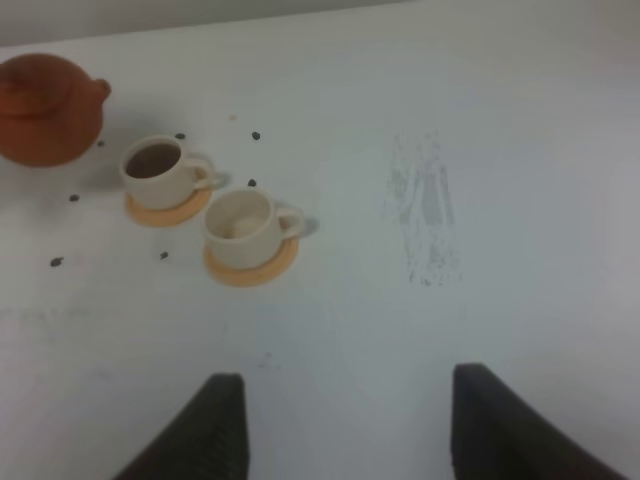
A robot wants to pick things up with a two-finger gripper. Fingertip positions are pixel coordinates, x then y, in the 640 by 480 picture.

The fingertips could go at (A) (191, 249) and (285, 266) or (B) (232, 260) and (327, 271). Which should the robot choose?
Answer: A

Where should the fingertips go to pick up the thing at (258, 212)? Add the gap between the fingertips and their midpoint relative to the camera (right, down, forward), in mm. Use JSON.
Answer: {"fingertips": [[197, 232], [294, 250]], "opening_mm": 82, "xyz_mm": [-56, -2, 458]}

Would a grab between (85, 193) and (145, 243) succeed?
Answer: No

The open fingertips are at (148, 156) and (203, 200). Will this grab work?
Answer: Yes

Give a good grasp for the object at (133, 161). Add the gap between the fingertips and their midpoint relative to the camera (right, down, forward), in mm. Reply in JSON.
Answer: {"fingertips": [[118, 209], [208, 158]], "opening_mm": 86, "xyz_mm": [-128, -51, 507]}

